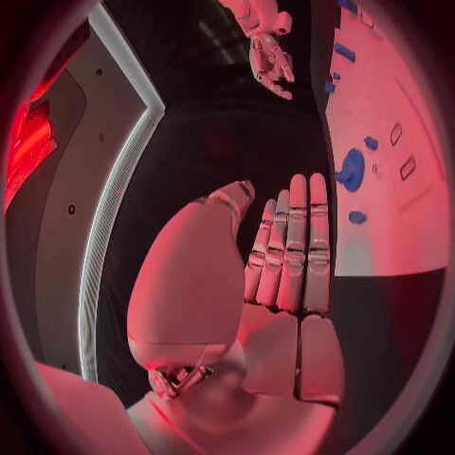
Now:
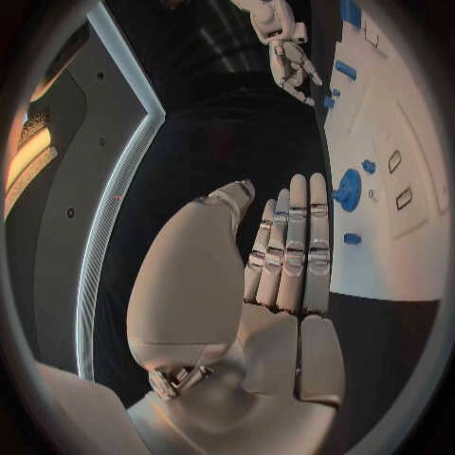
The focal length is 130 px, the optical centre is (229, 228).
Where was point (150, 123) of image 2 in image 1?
[149, 118]
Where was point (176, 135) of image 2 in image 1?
[176, 128]
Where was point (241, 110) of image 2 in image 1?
[241, 102]
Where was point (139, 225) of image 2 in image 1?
[140, 219]
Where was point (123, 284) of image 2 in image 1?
[125, 279]
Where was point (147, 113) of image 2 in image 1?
[146, 107]
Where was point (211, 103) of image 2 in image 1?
[211, 96]
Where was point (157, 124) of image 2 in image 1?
[157, 118]
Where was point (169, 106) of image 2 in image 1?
[168, 100]
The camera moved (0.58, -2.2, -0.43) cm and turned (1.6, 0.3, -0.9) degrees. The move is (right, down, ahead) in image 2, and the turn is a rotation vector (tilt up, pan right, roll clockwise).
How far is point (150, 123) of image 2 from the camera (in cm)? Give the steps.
Same point in image 1: (149, 118)
Lens distortion: too large to triangulate
Depth ≈ 106.4 cm
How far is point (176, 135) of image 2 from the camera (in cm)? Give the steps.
Same point in image 1: (176, 128)
Lens distortion: too large to triangulate
Depth ≈ 100.8 cm
